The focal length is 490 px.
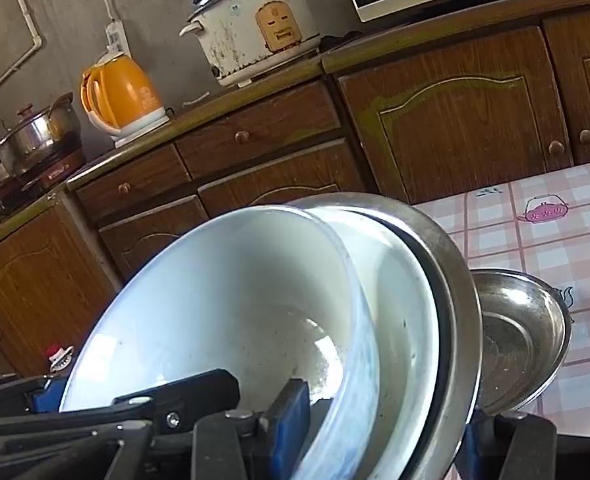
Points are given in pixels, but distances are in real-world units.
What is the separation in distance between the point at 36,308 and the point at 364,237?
4.217 ft

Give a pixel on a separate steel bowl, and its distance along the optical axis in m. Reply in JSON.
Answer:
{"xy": [519, 335], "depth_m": 0.387}

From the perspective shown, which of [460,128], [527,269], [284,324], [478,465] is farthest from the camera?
[460,128]

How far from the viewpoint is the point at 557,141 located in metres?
0.723

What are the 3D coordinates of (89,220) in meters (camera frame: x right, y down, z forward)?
(-0.540, -0.056, 1.213)

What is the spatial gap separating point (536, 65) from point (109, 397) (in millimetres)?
764

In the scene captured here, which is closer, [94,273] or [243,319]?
[243,319]

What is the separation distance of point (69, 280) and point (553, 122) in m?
1.174

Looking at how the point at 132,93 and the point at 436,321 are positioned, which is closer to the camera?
the point at 436,321

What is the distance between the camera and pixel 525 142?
0.751 metres

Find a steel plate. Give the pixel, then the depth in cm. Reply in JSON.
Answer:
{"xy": [457, 315], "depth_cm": 11.0}

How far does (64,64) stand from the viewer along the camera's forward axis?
1570mm

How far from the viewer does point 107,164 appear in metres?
1.095

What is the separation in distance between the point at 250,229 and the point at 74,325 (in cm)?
124.7

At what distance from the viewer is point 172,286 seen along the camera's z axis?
176 mm

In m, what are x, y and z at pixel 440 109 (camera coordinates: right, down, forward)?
(0.238, -0.222, 0.781)

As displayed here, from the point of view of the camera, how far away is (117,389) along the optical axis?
0.531 ft

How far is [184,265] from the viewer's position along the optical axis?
0.175 m

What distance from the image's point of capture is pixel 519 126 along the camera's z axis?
741mm
